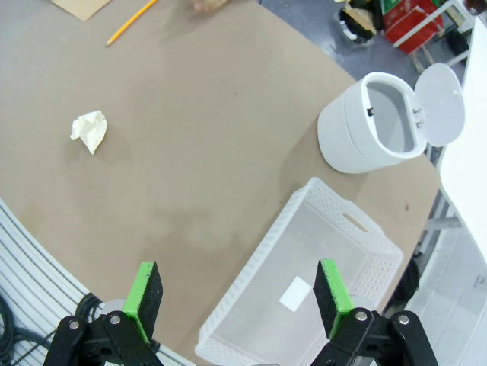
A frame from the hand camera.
### Depth of the paper at (90,126) from the viewer?
(a) 25 cm
(b) 36 cm
(c) 54 cm
(d) 17 cm
b

### If I drew a straight line from the small white label at (291,299) to the white bin at (393,114), how long would it be?
(a) 13 cm
(b) 36 cm
(c) 21 cm
(d) 7 cm
b

### What does the small white label at (291,299) measure across?
(a) 5 cm
(b) 10 cm
(c) 19 cm
(d) 37 cm
a

### How far is the white basket at (251,328) from me, looking through this camera?
(a) 40 cm
(b) 16 cm
(c) 10 cm
(d) 25 cm
a

